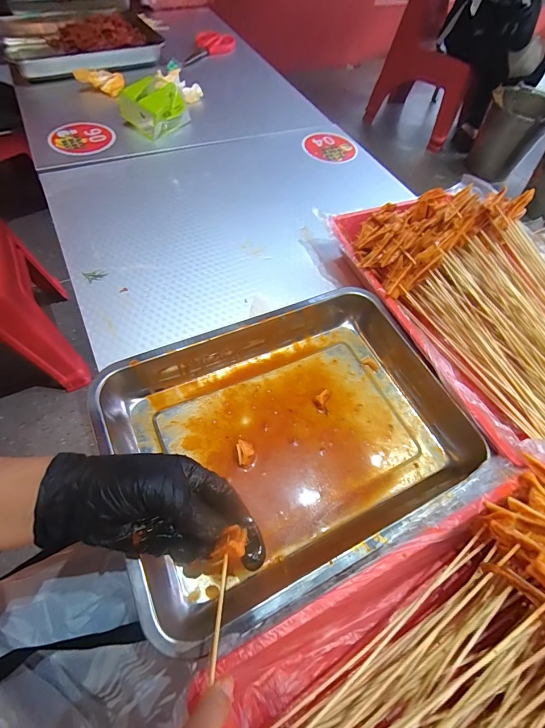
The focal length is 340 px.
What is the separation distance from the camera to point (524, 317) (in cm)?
41.2

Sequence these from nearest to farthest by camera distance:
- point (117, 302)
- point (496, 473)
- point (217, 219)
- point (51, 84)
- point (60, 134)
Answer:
point (496, 473) < point (117, 302) < point (217, 219) < point (60, 134) < point (51, 84)

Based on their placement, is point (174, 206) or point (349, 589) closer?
point (349, 589)

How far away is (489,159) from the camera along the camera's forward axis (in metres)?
1.81

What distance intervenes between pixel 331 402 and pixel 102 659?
13.85 inches

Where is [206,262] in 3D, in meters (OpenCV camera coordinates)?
(-0.098, -0.150, 0.511)

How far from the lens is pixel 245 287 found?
49.0cm

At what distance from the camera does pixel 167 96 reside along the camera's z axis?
647 millimetres

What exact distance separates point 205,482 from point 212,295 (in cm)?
29.0

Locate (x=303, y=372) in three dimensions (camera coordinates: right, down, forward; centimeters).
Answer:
(3.8, 1.1, 42.3)

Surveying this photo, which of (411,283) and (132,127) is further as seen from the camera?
(132,127)

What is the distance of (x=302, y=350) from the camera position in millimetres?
440

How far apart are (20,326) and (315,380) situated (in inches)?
29.57

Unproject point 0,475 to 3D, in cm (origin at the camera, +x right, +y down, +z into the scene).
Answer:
(-18.7, 7.6, 23.7)

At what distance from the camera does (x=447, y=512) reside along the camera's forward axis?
0.963 feet

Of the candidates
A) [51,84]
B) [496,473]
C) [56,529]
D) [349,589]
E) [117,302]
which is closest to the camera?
[56,529]

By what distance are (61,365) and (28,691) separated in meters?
0.76

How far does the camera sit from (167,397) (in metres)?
0.39

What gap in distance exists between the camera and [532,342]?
41.3 cm

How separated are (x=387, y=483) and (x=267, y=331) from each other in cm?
21.3

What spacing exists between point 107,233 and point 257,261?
230mm

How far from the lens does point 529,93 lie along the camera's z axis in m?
1.64

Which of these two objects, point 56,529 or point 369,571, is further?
point 369,571
